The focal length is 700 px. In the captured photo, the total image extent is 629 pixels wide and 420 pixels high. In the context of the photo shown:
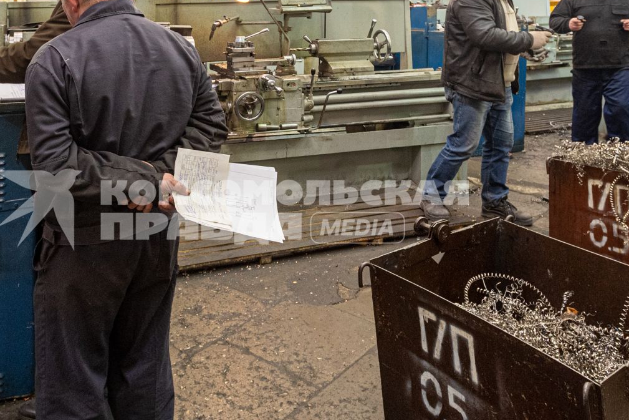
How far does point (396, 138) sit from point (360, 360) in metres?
1.77

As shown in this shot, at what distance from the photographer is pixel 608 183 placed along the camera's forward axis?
2699 mm

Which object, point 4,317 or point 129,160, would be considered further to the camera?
point 4,317

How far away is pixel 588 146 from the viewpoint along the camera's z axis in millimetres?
3014

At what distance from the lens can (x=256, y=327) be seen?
8.53ft

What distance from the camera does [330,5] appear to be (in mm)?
4054

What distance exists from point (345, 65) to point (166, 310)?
276 cm

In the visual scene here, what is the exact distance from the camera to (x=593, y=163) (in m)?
2.77

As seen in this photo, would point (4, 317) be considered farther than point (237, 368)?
No

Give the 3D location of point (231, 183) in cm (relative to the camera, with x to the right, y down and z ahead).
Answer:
(-17, -5, 142)

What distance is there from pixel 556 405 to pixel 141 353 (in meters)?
0.82

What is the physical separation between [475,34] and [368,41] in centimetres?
83

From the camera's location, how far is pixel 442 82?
385 centimetres

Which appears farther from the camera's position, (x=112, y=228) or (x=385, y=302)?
(x=385, y=302)

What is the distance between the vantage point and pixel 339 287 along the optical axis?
300 centimetres

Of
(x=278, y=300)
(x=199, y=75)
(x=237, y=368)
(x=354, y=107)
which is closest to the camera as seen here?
(x=199, y=75)

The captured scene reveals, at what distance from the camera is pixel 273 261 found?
3.29 metres

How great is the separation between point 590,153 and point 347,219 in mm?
1232

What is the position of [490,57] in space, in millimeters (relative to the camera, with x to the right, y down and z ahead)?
(860, -754, 3586)

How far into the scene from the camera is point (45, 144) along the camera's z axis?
124cm

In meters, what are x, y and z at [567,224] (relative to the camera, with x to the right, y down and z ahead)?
(0.98, 0.06, 2.88)

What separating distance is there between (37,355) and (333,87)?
104 inches

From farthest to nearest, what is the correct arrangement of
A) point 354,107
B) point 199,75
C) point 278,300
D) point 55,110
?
point 354,107, point 278,300, point 199,75, point 55,110
